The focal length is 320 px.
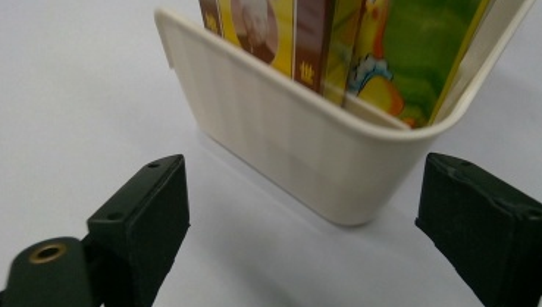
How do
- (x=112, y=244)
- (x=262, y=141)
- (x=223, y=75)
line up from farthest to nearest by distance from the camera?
1. (x=262, y=141)
2. (x=223, y=75)
3. (x=112, y=244)

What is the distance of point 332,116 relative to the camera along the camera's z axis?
101 millimetres

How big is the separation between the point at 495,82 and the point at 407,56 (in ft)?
0.608

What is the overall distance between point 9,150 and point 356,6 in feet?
0.728

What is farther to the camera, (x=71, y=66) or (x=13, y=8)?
(x=13, y=8)

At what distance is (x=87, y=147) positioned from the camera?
20.4 centimetres

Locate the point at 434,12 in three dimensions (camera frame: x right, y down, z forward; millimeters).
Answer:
(50, -43, 96)

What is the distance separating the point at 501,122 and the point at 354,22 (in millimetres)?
174

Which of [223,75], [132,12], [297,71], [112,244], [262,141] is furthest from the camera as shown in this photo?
[132,12]

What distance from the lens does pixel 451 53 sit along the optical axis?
9.9 centimetres

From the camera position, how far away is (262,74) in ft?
0.368

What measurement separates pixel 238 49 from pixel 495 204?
0.299 feet

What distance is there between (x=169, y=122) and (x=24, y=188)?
9.1cm

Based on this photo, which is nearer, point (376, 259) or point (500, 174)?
point (376, 259)

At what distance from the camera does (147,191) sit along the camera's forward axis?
0.075 meters

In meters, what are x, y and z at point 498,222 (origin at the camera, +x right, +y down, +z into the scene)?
(0.048, 0.015, 0.067)

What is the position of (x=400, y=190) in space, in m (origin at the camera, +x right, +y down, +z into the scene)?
(0.075, 0.021, 0.185)

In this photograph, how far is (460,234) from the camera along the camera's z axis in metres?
0.078

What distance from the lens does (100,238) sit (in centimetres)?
6.4

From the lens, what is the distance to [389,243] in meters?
0.167

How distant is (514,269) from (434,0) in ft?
0.248

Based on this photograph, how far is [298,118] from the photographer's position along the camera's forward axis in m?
0.115
